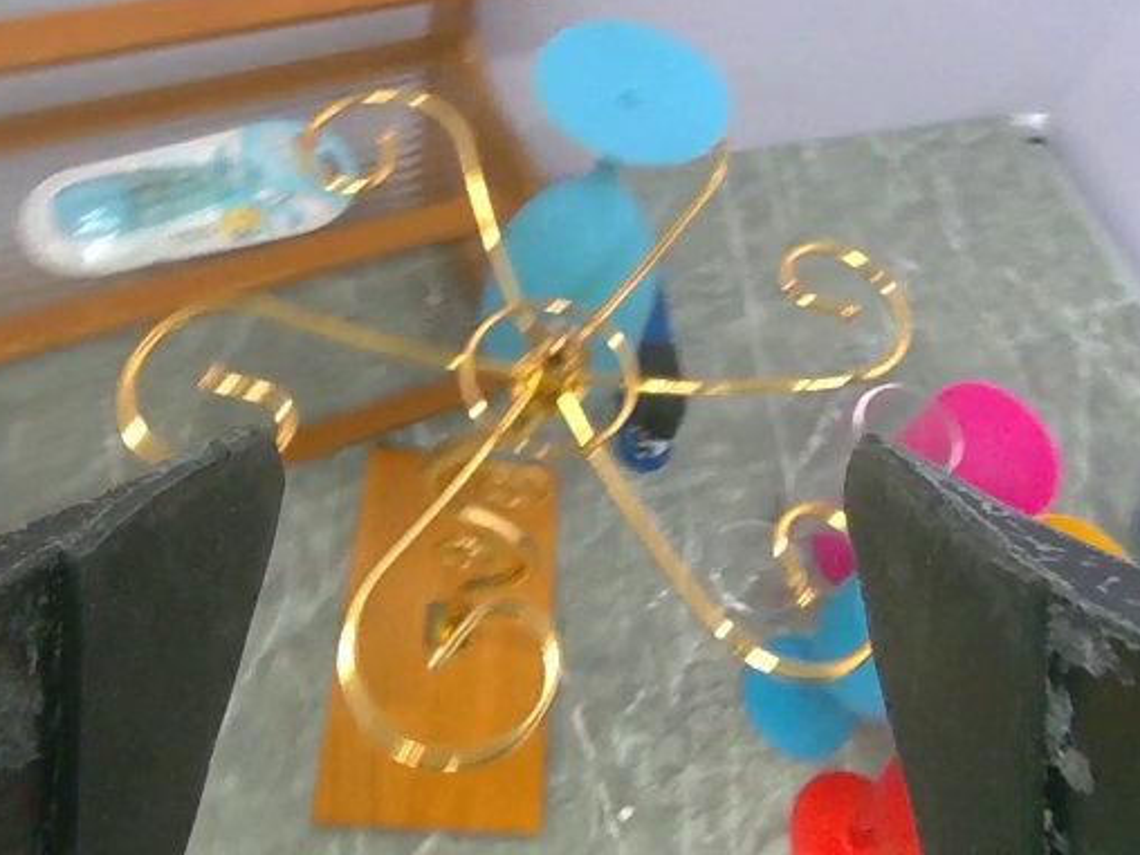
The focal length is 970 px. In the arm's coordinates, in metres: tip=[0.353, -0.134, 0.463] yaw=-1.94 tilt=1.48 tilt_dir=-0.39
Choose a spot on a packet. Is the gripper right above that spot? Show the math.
Packet: pixel (178, 200)
Spot straight below the gripper: (406, 807)
Offset right in the picture ≈ -0.157 m
Offset up in the picture ≈ 0.261 m
Picture right, in the arm's axes = (cos(yaw), sin(yaw)) = (cos(-1.94), sin(-1.94)) = (-0.361, -0.933)
Picture up, in the arm's axes = (-sin(yaw), cos(yaw)) = (0.933, -0.361)
Move = offset right × picture right + offset up × picture up = -0.157 × (-0.361, -0.933) + 0.261 × (0.933, -0.361) = (0.300, 0.052) m
Target = tip + move = (0.353, -0.134) + (0.300, 0.052) = (0.653, -0.082) m
Distance to move = √(0.300² + 0.052²) = 0.304 m
Lined up (within 0.02 m)? 0.304 ≥ 0.02, so no
